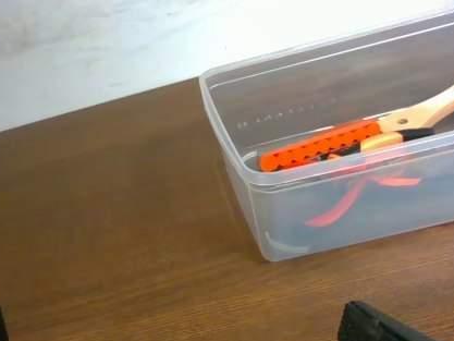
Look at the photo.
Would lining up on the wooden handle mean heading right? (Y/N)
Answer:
Y
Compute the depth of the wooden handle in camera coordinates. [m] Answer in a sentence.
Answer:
It's 0.352 metres away.
